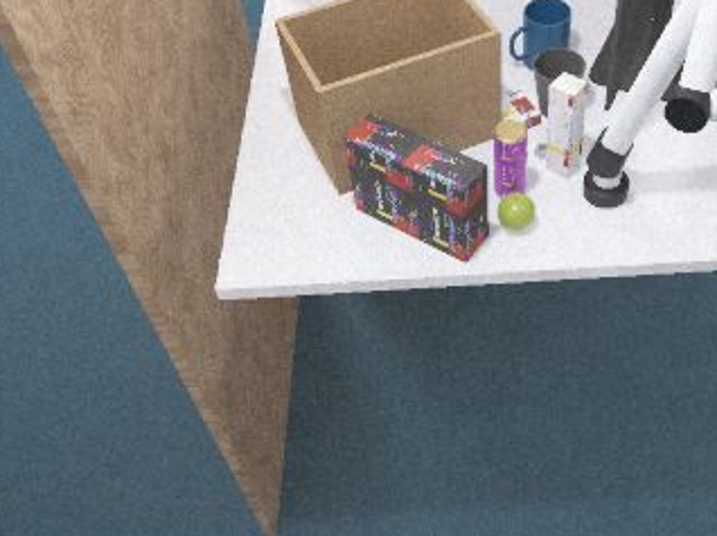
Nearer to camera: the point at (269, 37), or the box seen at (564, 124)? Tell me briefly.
The box seen at (564, 124), it seems.
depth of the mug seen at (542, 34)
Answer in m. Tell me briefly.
Roughly 1.51 m.
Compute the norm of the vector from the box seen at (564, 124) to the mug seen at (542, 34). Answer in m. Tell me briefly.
0.27 m or so.
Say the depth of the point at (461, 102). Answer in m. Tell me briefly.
1.39 m, roughly.
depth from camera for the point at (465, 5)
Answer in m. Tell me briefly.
Depth: 1.39 m.
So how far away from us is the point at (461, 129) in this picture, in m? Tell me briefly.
It's roughly 1.44 m from the lens.
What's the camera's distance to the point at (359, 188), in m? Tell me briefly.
1.37 m from the camera.
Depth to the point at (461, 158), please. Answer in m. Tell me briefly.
The point at (461, 158) sits about 1.24 m away.
